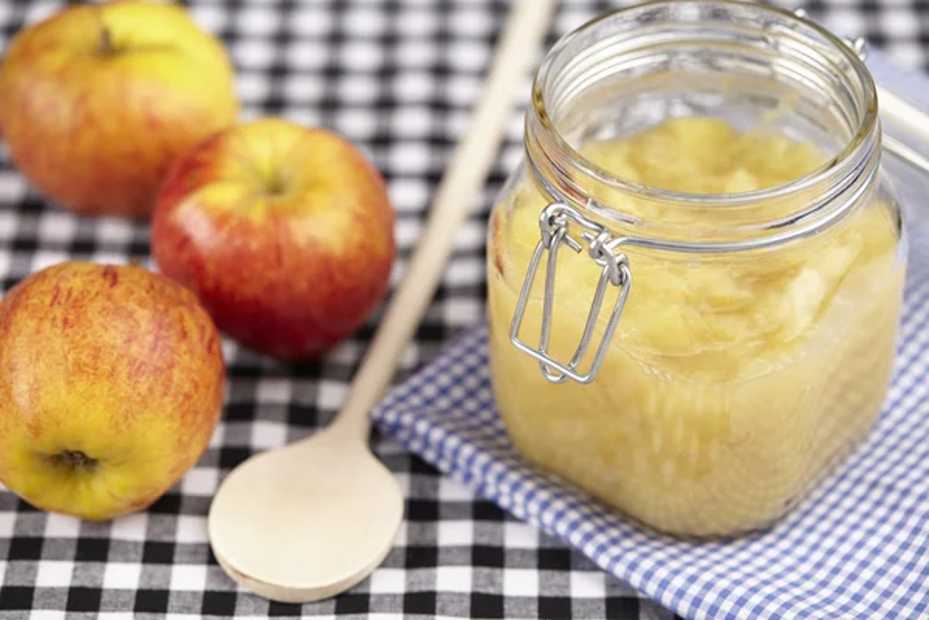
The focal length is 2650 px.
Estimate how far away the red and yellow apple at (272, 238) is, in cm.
77.1
